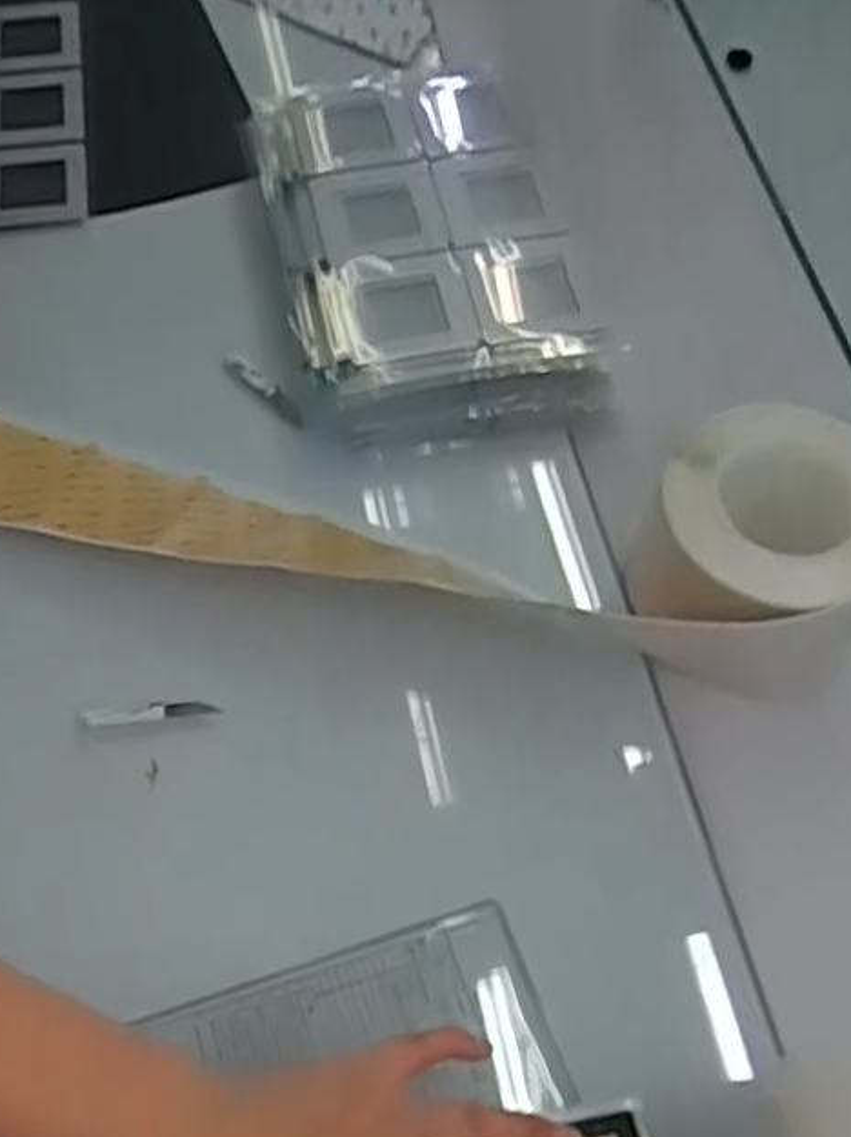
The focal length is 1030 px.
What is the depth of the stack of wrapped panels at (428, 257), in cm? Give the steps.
Opposite edges: (388, 75), (461, 437)
Actual size across the line of sight ≈ 25.8 cm
Size in the image = √((461 - 388)² + (437 - 75)²) = 369 px
Depth = focal length · actual size / size in the image = 1030 · 25.8 / 369 = 72.0 cm
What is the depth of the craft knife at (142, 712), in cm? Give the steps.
Opposite edges: (81, 723), (215, 705)
Actual size across the line of sight ≈ 8.1 cm
Size in the image = √((215 - 81)² + (723 - 705)²) = 135 px
Depth = focal length · actual size / size in the image = 1030 · 8.1 / 135 = 61.8 cm
